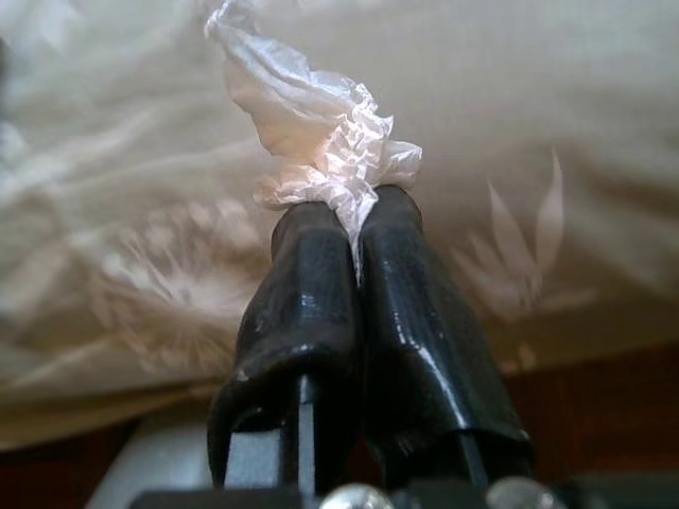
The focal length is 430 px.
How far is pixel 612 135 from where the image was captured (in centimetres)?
15.4

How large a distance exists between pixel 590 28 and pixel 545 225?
0.079 metres

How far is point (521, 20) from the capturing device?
167mm

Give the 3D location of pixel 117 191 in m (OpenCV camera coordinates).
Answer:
(-0.087, -0.023, 0.168)

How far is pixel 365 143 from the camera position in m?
0.110

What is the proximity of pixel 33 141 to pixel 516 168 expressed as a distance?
19.2 centimetres

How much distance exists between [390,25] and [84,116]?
5.18 inches

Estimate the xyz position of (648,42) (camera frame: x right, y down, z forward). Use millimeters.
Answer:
(118, -77, 158)

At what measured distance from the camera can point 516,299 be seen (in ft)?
0.556

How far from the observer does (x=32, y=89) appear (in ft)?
0.592

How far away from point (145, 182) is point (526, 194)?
0.146 meters

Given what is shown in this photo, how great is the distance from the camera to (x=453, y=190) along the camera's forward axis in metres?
0.154

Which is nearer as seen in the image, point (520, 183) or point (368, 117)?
point (368, 117)

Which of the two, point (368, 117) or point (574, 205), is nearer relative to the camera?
point (368, 117)

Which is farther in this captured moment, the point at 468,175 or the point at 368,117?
the point at 468,175

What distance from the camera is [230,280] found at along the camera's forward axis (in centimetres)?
16.6

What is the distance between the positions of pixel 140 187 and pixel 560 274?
0.553 ft

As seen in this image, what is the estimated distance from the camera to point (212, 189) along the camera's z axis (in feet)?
0.534

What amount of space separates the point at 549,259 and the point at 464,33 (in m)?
0.095

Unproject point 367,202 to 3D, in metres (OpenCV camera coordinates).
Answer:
(0.007, -0.010, 0.092)

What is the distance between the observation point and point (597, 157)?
0.508ft
